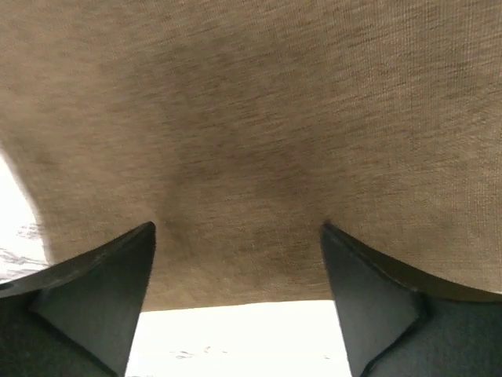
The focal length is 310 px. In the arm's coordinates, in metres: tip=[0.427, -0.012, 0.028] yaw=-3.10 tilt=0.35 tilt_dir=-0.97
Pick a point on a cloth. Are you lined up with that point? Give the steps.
Cloth: at (236, 125)
Going straight down, the gripper lands at: (243, 220)
Error right in the image ≈ -0.002 m
Error up in the image ≈ 0.051 m
Image right, in the arm's axes = (cos(yaw), sin(yaw)) = (cos(-3.10), sin(-3.10)) = (-0.999, -0.042)
Image up, in the arm's axes = (-sin(yaw), cos(yaw)) = (0.042, -0.999)
Move = error right · image right + error up · image up = -0.002 · (-0.999, -0.042) + 0.051 · (0.042, -0.999) = (0.004, -0.051) m
Goal = tip + move = (0.427, -0.012) + (0.004, -0.051) = (0.431, -0.063) m
Length of the move = √(0.004² + (-0.051)²) = 0.051 m
Lined up (within 0.02 m)? 0.051 ≥ 0.02, so no
